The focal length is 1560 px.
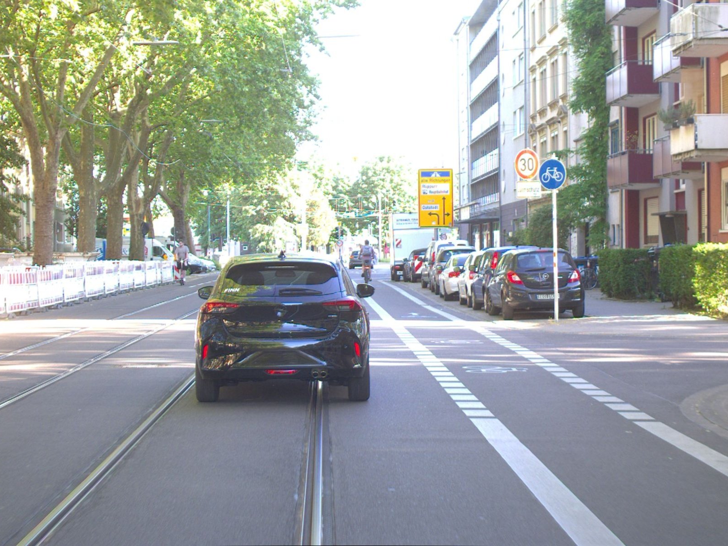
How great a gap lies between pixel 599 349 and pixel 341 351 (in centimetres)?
868

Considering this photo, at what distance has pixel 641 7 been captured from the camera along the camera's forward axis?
50.1 m

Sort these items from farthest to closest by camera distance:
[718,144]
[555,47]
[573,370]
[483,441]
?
[555,47]
[718,144]
[573,370]
[483,441]

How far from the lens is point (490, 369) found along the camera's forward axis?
62.3ft

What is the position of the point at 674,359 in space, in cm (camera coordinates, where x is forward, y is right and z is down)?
(2027, 403, 111)

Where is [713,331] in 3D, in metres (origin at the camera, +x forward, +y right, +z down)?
(25.70, 5.74, 0.96)

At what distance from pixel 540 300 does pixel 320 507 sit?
904 inches

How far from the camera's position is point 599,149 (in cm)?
5722

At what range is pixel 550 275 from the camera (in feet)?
105

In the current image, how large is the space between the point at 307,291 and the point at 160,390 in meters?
2.77

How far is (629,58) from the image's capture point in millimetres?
56055

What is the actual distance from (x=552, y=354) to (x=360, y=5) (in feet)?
176

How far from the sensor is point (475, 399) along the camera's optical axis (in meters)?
15.5

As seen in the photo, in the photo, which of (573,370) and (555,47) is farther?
(555,47)

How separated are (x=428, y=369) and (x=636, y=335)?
24.1 ft

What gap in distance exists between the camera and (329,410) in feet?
48.8

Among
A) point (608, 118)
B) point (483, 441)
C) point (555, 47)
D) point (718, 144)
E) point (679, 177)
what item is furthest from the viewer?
point (555, 47)

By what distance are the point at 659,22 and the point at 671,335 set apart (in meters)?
29.2

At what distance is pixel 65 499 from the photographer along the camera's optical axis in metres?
9.47

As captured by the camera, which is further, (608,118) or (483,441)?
(608,118)

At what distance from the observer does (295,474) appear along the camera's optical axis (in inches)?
410

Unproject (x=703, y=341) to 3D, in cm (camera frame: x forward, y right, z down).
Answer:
(2400, 520, 105)

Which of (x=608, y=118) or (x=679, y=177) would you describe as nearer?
(x=679, y=177)
